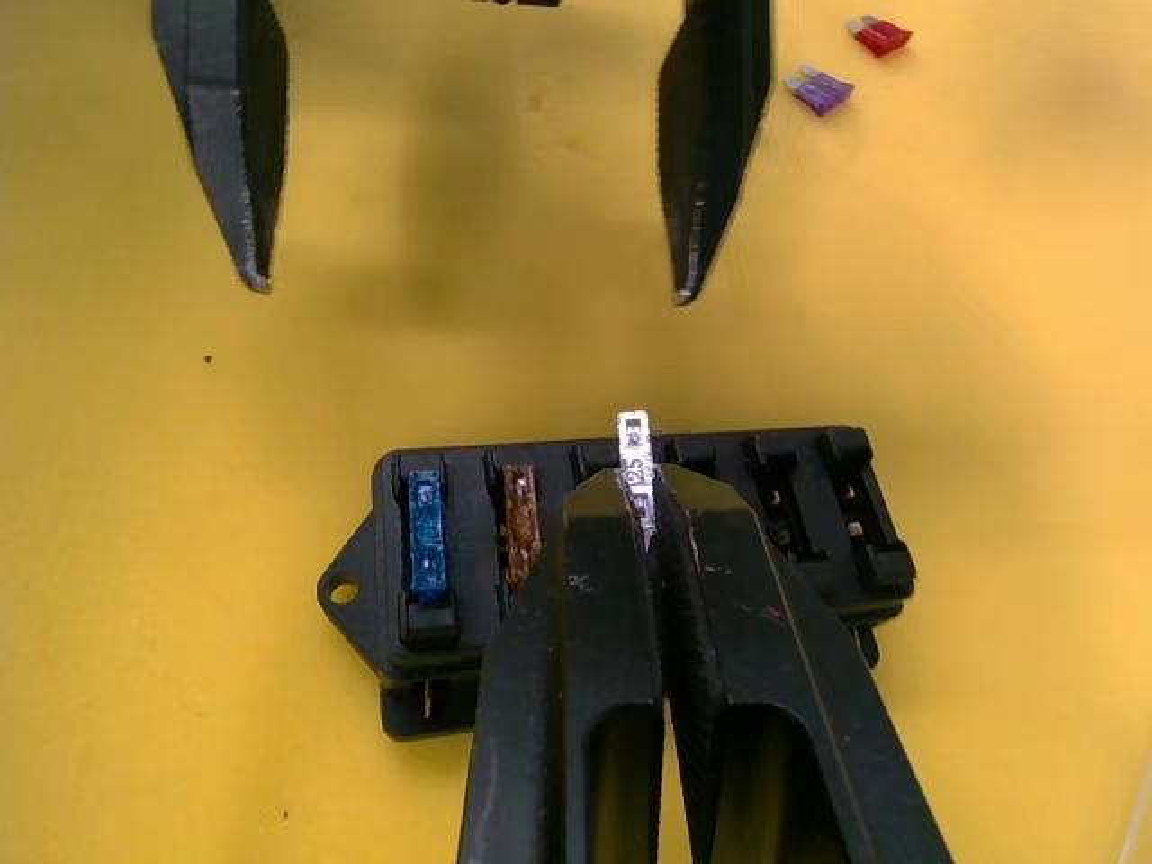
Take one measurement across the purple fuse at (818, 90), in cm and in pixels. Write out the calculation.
Actual span ≈ 1.9 cm
Opposite edges: (788, 76), (841, 102)
Span in the image = sqrt((841 - 788)^2 + (102 - 76)^2) = 59 px
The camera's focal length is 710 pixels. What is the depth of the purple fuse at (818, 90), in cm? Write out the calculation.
Distance from the camera = focal length * actual span / span in the image = 710 * 1.9 / 59 = 22.9 cm
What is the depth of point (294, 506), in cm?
13.3
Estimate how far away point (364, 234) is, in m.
0.169
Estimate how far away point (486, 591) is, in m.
0.111
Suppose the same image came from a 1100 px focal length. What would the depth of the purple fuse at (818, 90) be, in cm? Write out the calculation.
Distance from the camera = focal length * actual span / span in the image = 1100 * 1.9 / 59 = 35.4 cm
